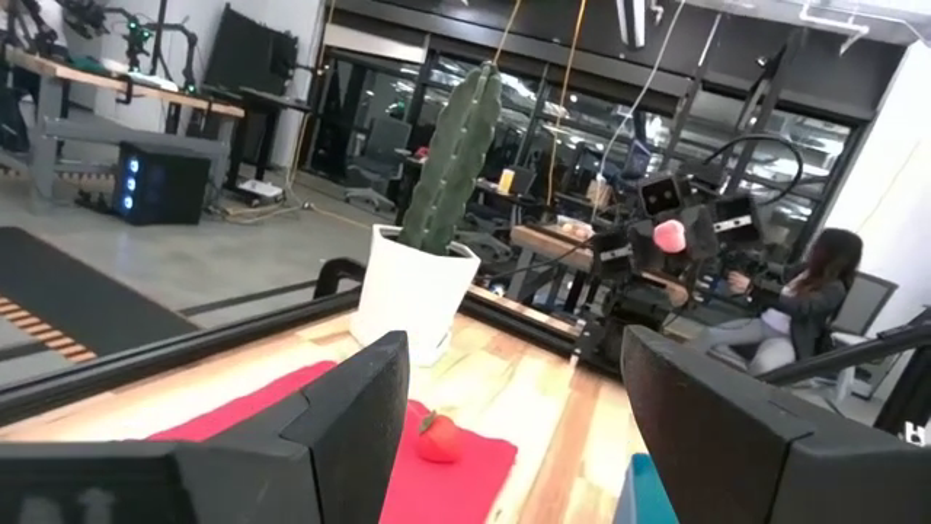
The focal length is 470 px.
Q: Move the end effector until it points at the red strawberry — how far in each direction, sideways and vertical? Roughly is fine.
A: Go 2 in to the left and 9 in down.
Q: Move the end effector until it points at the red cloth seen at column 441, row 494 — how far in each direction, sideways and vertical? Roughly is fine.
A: Go 1 in to the left and 10 in down.
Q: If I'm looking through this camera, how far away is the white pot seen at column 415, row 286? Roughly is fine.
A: I'd estimate 21 in.
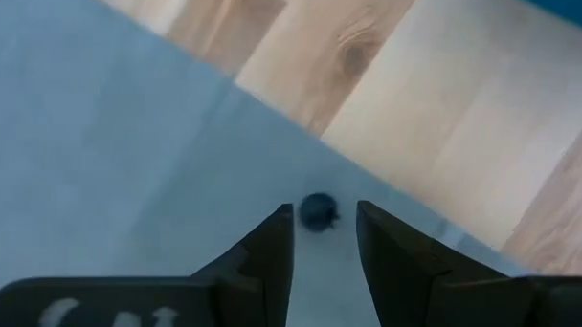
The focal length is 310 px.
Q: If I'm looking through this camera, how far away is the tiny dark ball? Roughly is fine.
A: I'd estimate 5 in.
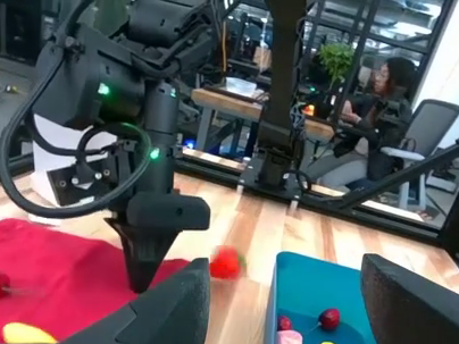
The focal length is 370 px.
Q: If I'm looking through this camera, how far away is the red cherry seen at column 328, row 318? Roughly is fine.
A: I'd estimate 16 in.
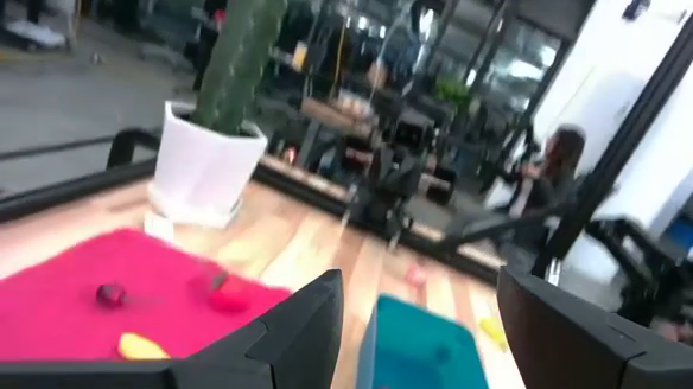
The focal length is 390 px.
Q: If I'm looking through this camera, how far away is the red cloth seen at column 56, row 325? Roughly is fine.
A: I'd estimate 13 in.
